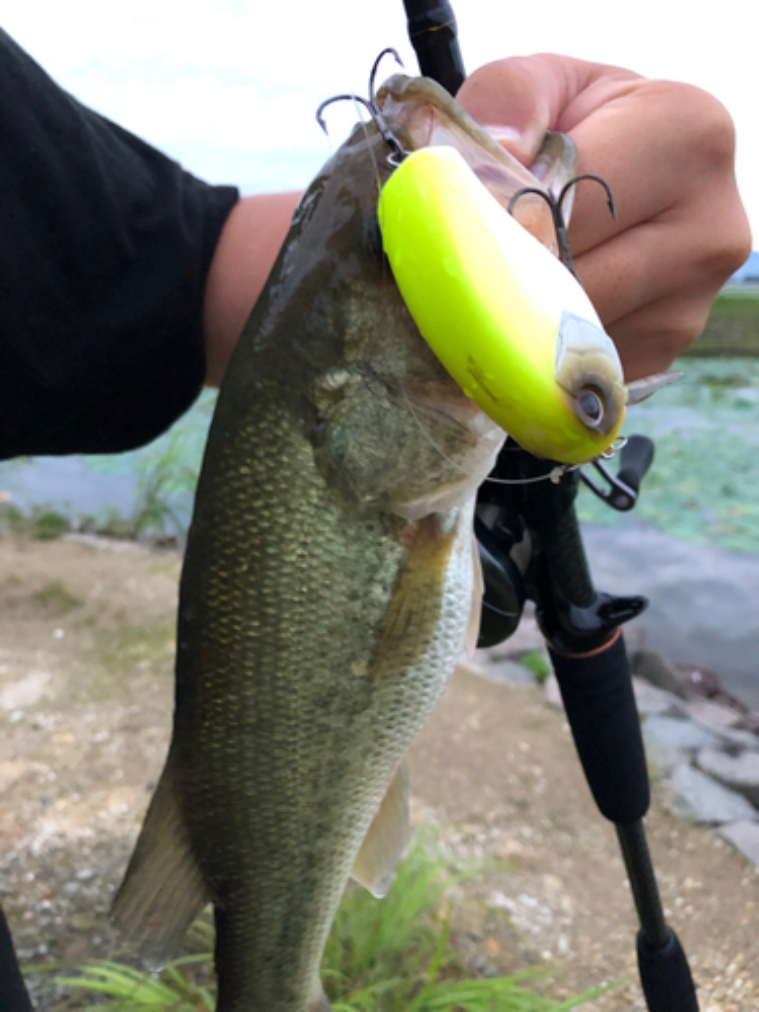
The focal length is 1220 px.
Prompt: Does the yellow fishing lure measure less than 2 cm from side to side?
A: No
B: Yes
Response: A: No

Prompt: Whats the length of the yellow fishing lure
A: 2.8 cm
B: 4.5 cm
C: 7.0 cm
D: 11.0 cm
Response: C: 7.0 cm

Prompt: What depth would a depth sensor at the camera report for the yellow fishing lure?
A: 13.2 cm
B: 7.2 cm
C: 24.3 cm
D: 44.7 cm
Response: C: 24.3 cm

